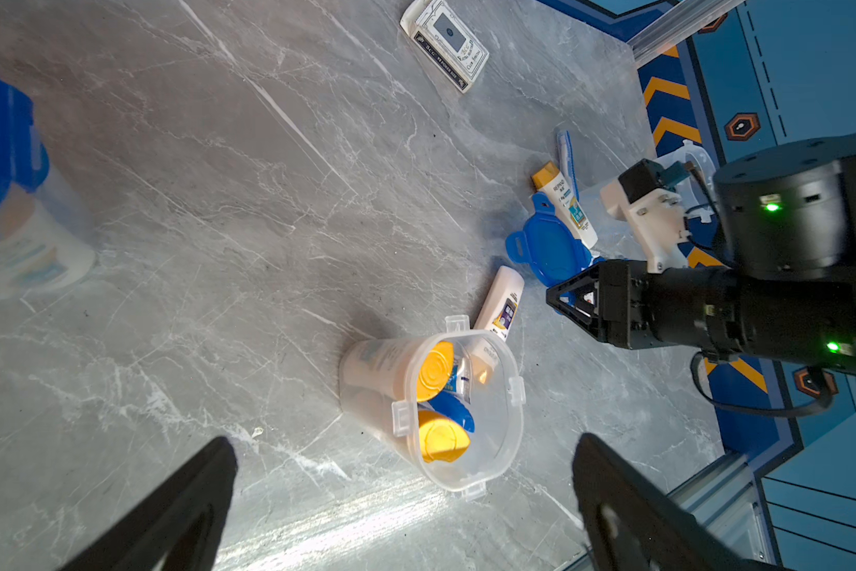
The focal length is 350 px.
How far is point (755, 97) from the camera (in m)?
0.57
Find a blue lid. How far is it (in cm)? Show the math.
Pixel: (547, 247)
Edge pixels: (519, 262), (566, 226)
Apparent size = sqrt((566 - 519)**2 + (262 - 226)**2) = 59 px
Actual size ~ 7.3 cm
Distance = focal length * actual size / apparent size = 350 * 7.3 / 59 = 43.3 cm
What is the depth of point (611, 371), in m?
0.47
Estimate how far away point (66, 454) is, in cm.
21.1
